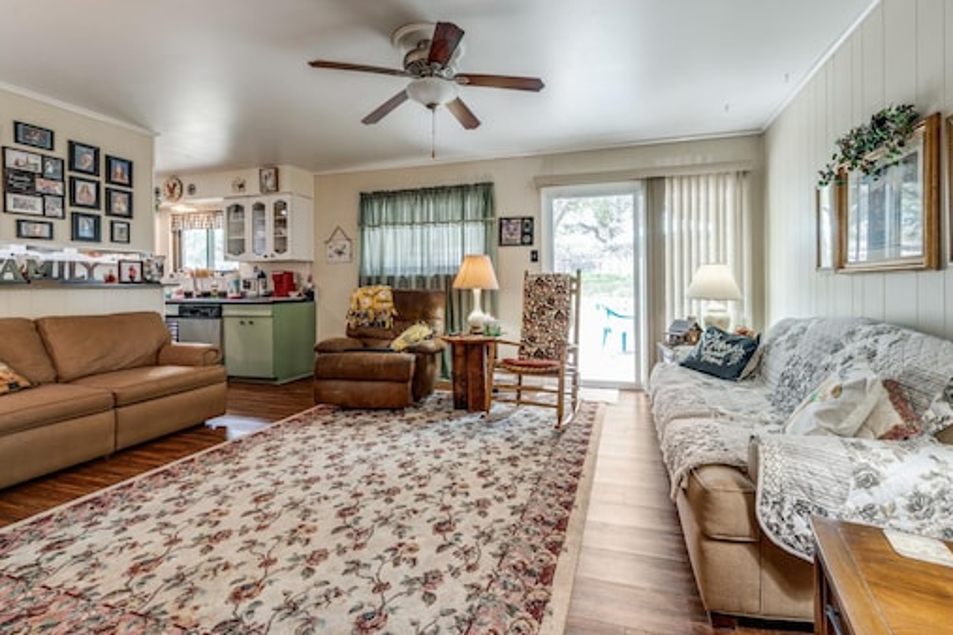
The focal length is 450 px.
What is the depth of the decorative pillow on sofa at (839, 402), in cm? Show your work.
Edges: (800, 435), (869, 368)
Actual size ≈ 31.8 cm
Size in the image = √((869 − 800)² + (435 − 368)²) = 96 px
Distance from the camera = focal length × actual size / size in the image = 450 × 31.8 / 96 = 149.1 cm
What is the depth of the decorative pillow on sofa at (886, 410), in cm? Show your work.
Edges: (857, 430), (920, 430)
Actual size ≈ 19.9 cm
Size in the image = 920 − 857 = 63 px
Distance from the camera = focal length × actual size / size in the image = 450 × 19.9 / 63 = 142.1 cm
